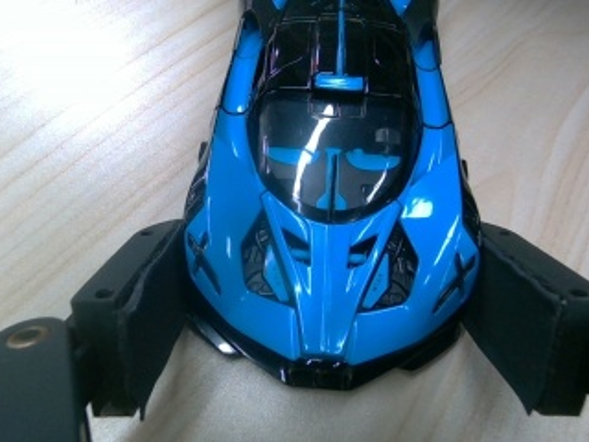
(1) From where this photo was taken, how far away is the car at (334, 194)?
(A) 8.1 cm
(B) 4.1 cm
(C) 1.1 cm
(D) 2.1 cm
Solution: (A) 8.1 cm
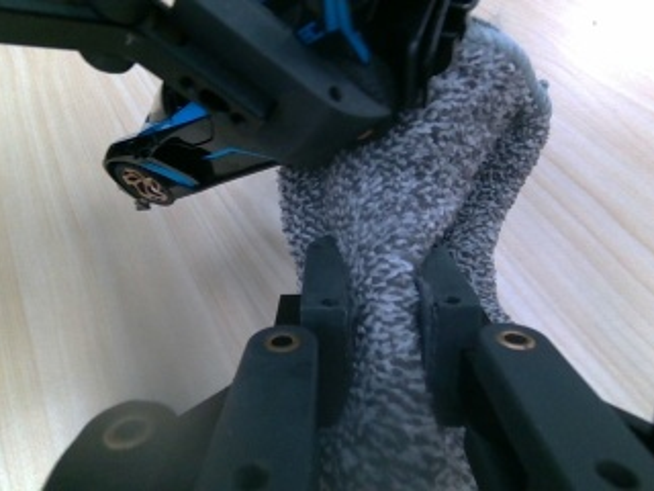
(2) From where this photo was taken, how far away is the surface at (109, 281)?
(A) 22.7 cm
(B) 40.7 cm
(C) 12.6 cm
Solution: (A) 22.7 cm
